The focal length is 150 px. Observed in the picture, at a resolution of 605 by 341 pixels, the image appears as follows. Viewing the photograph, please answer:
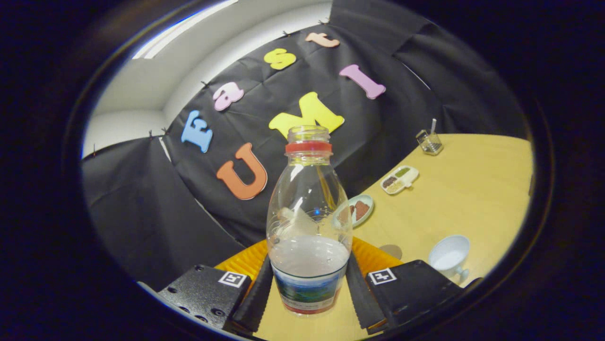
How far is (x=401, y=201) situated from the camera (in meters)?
0.46

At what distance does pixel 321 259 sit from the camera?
0.08 m

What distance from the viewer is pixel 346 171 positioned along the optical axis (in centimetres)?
78.5

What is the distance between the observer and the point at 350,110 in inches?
29.17

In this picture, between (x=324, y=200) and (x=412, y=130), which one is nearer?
(x=324, y=200)

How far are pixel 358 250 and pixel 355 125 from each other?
2.546 ft

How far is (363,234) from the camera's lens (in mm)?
454

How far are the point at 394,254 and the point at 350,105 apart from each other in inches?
31.50

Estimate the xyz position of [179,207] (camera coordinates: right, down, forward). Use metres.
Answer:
(-0.819, 0.258, 0.692)

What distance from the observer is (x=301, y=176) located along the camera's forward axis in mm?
90

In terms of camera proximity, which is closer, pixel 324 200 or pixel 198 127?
pixel 324 200

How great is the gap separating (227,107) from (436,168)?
118.3cm

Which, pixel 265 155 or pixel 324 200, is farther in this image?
pixel 265 155

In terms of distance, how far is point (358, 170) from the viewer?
0.78 meters

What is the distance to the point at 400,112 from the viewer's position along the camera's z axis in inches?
28.03

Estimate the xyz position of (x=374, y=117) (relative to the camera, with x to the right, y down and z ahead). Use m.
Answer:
(0.371, -0.348, 0.731)

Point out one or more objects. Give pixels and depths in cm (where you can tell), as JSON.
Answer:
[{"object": "round plate", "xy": [359, 208], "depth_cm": 60.9}, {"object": "white cup", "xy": [449, 256]}, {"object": "clear plastic bottle", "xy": [308, 222]}, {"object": "orange ridged mat", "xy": [373, 258], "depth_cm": 8.5}, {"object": "wooden table", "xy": [463, 194]}, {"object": "small round grey coaster", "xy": [391, 251], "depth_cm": 29.6}]

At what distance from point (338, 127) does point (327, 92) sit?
0.25m
